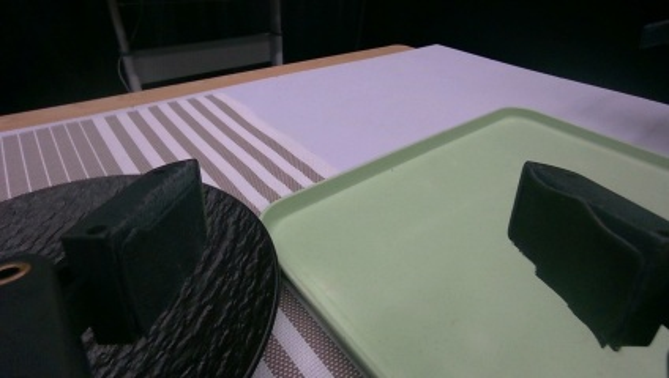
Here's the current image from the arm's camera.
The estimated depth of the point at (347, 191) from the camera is 11.0 inches.
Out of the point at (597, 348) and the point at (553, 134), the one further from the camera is the point at (553, 134).
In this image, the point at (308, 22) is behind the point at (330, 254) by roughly 41.1 inches.
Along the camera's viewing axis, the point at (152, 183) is 3.0 inches out.
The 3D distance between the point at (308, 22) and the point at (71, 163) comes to 45.2 inches.
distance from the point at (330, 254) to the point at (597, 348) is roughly 6.1 inches
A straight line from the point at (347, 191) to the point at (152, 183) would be 8.2 inches long.
